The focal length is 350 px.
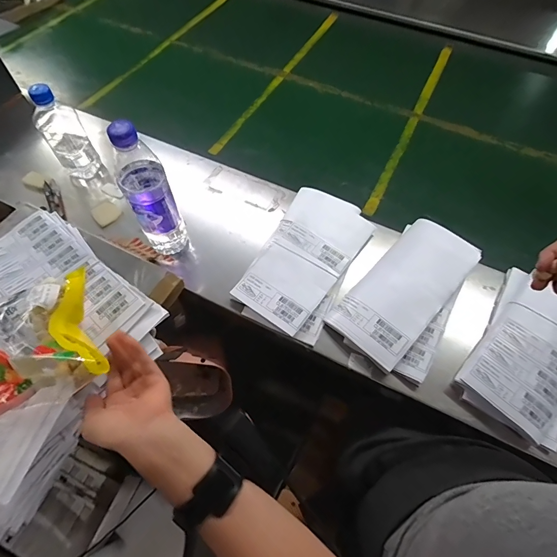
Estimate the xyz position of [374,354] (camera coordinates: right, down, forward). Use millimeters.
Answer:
(133, 105, 488)

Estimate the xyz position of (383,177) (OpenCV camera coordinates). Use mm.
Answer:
(215, -207, 722)

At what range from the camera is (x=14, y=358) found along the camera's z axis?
0.336 metres

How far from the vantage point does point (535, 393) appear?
45.9 cm

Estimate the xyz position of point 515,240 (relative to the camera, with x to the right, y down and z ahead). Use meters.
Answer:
(0.485, -0.078, 0.721)

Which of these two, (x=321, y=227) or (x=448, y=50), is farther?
(x=448, y=50)

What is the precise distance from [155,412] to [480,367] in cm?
41.5

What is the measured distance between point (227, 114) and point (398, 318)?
0.824 metres

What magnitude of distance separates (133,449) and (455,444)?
379mm

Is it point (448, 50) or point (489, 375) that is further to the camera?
point (448, 50)

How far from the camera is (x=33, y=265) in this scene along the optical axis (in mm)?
504

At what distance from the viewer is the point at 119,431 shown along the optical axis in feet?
1.066

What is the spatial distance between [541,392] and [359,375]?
23.2 cm

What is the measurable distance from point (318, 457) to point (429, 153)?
0.673 meters

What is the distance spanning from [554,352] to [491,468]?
211mm

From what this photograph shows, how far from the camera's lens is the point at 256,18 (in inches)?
45.23

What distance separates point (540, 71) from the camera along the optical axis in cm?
95.4

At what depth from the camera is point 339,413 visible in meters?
0.651

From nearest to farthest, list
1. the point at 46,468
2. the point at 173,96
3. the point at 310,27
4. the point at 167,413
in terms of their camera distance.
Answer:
the point at 167,413, the point at 46,468, the point at 173,96, the point at 310,27

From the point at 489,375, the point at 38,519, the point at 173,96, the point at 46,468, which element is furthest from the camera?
the point at 173,96

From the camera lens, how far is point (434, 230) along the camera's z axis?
591 mm

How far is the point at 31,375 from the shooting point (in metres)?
0.346
